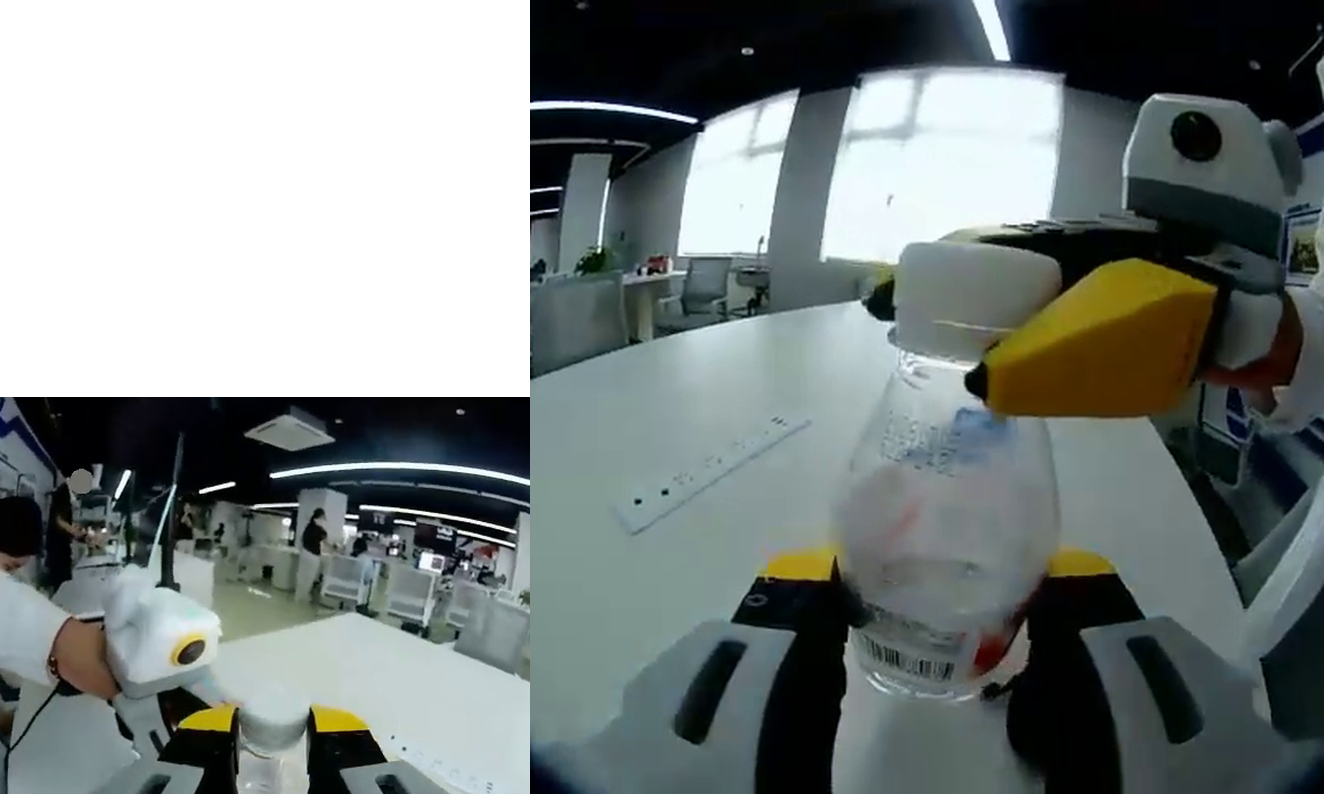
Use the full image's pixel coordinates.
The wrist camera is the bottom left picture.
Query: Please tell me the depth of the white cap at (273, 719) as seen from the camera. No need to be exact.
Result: 4 in.
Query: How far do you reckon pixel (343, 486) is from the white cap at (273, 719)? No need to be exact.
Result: 241 in.
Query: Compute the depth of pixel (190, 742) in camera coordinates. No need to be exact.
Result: 3 in.
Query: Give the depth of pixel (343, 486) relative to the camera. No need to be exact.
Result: 206 in.
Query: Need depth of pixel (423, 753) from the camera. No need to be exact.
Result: 11 in.
